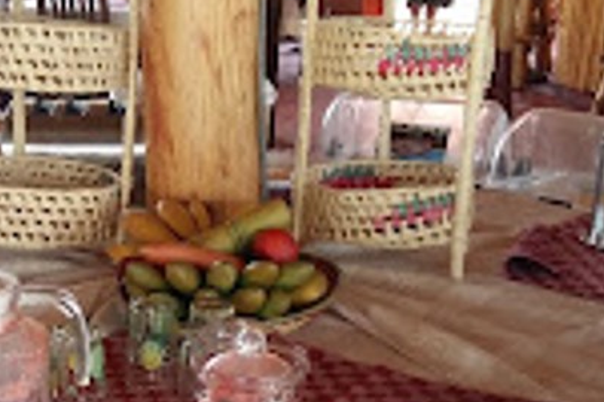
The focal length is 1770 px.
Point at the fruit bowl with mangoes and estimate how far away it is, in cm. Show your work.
Pixel: (223, 261)
Edges: (110, 247), (335, 286)
Size in pixels = √((335 − 110)² + (286 − 247)²) = 228 px
Actual size ≈ 27.3 cm
Depth = focal length × actual size / size in pixels = 1770 × 27.3 / 228 = 211.9 cm
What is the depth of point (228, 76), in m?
2.285
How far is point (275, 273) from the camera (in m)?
2.106
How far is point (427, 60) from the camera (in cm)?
219.9
